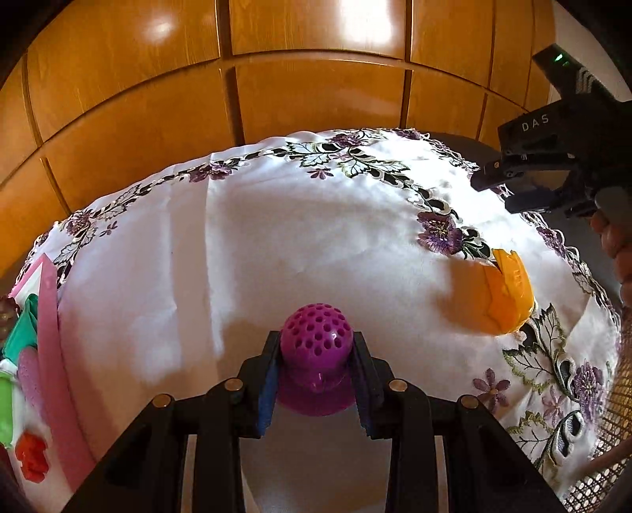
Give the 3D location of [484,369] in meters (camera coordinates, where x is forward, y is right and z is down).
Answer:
(0.110, 0.100, 0.055)

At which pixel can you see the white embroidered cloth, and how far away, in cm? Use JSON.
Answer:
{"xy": [277, 245], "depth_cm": 18.1}

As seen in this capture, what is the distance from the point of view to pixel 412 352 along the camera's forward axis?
0.404 feet

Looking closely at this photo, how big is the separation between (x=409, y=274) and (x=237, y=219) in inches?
5.81

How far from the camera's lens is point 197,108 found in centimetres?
30.0

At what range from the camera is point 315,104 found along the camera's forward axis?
1.244 ft

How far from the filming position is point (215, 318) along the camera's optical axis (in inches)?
5.37

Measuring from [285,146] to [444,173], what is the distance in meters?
0.23

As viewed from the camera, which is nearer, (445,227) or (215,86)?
(445,227)

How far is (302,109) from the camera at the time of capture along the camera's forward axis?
378mm

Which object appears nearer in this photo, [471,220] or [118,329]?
[118,329]

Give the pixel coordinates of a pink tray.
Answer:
(51, 347)

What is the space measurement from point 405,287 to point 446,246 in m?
0.07

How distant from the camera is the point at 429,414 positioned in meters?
0.06

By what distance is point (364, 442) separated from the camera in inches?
3.60

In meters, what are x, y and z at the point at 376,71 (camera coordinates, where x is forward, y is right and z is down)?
(0.358, 0.128, -0.423)

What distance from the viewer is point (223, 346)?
124 millimetres

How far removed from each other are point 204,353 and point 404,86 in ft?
2.00

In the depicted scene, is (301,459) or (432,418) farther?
(301,459)
